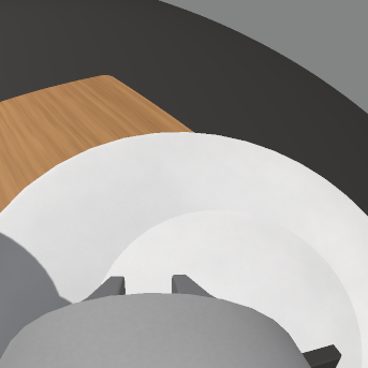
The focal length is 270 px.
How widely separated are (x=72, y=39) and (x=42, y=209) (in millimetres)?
353

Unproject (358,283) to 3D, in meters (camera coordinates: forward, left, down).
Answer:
(0.145, -0.117, 0.062)

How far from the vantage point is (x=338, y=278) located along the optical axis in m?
0.149

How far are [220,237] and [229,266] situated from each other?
18 millimetres

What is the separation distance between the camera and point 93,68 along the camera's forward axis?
287mm

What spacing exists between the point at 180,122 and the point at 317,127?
195mm

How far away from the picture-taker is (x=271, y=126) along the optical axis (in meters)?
0.279

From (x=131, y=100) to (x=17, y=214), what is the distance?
167mm

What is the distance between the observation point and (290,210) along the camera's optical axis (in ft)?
0.574

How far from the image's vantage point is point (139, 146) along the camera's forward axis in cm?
16.5

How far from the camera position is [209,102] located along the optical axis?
280 mm

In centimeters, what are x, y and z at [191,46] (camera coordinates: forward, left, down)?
(43.8, -1.8, -24.1)

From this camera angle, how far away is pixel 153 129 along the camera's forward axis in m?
0.217

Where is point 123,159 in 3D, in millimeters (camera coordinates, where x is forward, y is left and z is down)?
(156, 35, -15)

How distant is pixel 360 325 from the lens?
12.6cm

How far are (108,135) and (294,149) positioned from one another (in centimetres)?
17.7

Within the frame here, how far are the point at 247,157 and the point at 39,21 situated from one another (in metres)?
0.521

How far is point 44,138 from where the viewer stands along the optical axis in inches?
7.08
